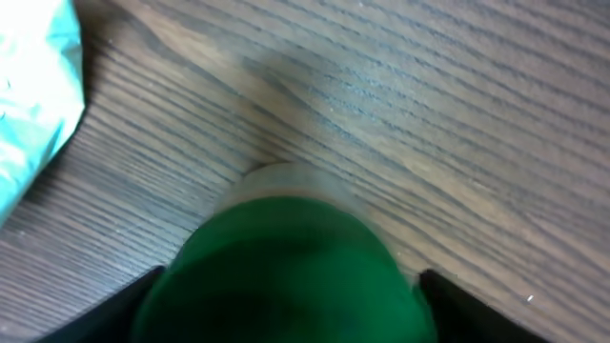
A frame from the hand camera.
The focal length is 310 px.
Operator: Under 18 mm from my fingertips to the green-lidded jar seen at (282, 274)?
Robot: No.
